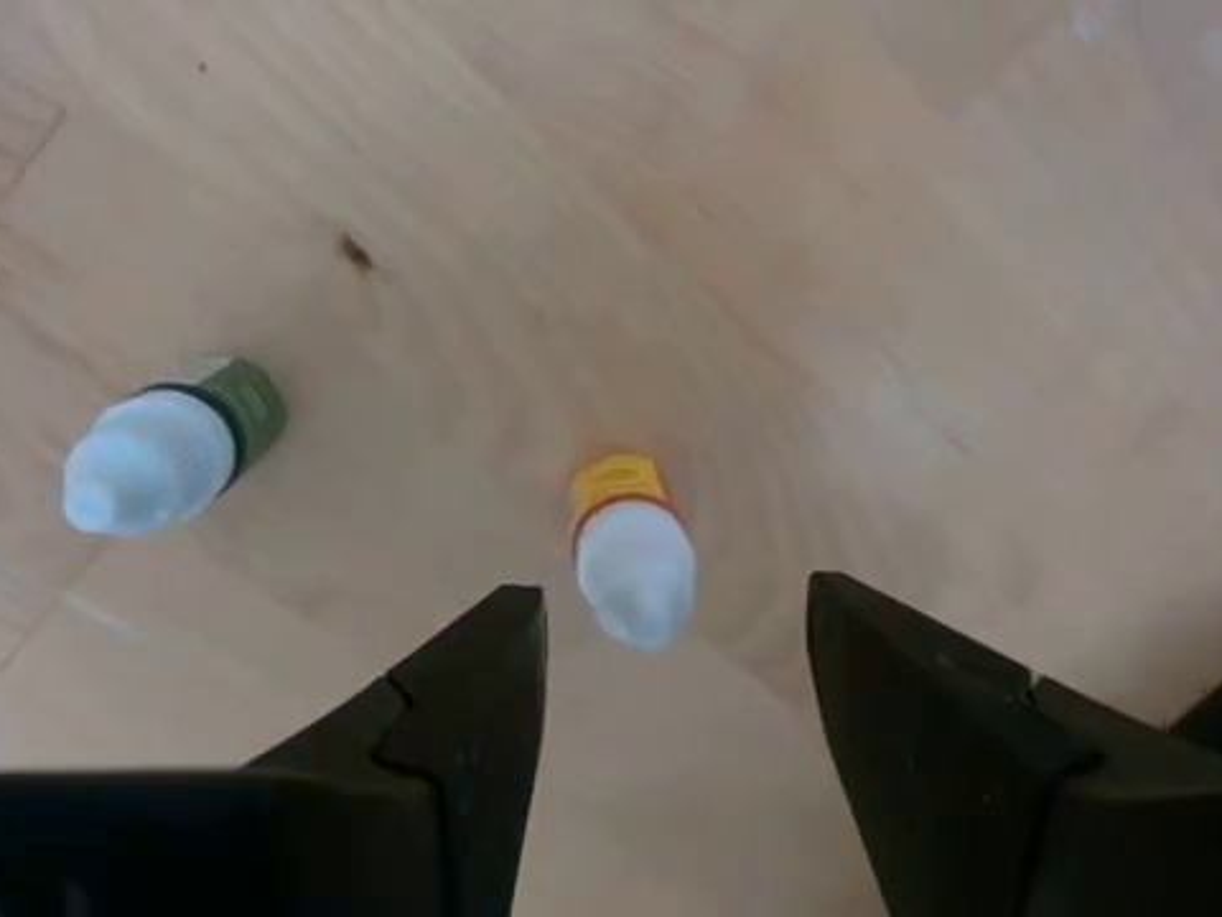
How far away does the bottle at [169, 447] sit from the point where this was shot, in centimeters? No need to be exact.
The camera is 11 centimeters from the bottle at [169, 447].
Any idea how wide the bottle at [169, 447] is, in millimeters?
Just about 18 millimeters.
